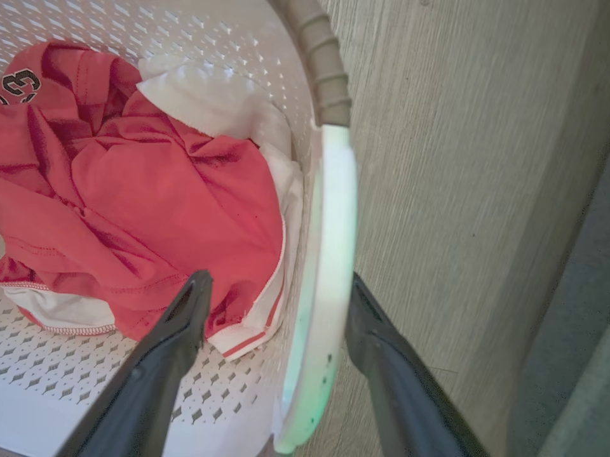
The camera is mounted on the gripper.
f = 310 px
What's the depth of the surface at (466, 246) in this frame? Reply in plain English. Measured from the camera, the surface at (466, 246) is 257 mm away.
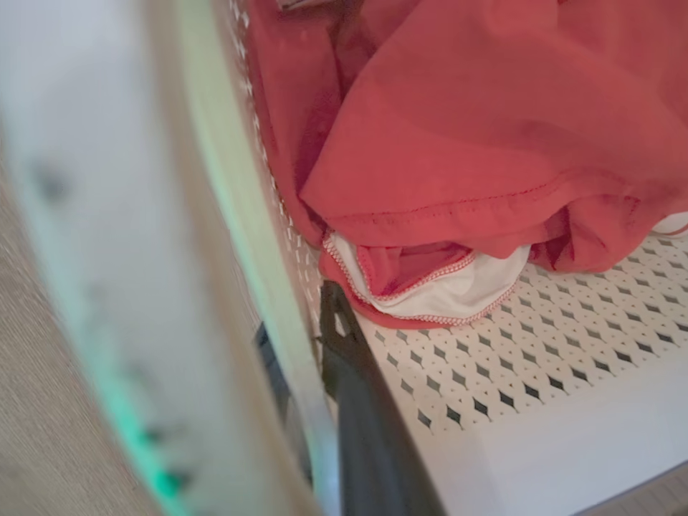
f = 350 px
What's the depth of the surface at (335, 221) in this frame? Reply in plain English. Measured from the camera, the surface at (335, 221) is 144 mm away.
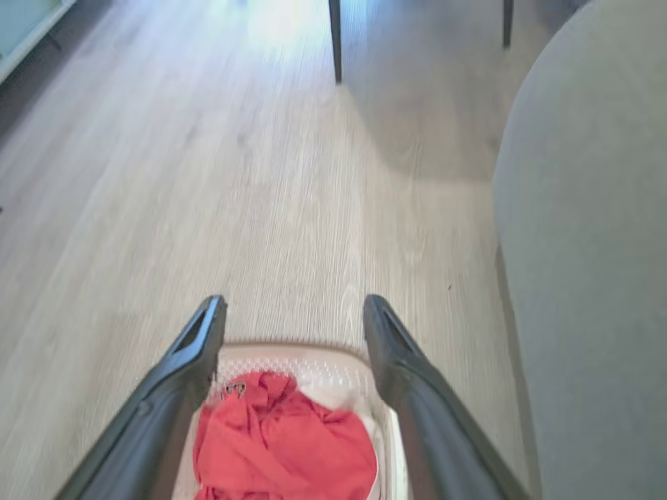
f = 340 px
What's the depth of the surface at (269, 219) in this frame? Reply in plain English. Measured from the camera, the surface at (269, 219) is 709 mm away.
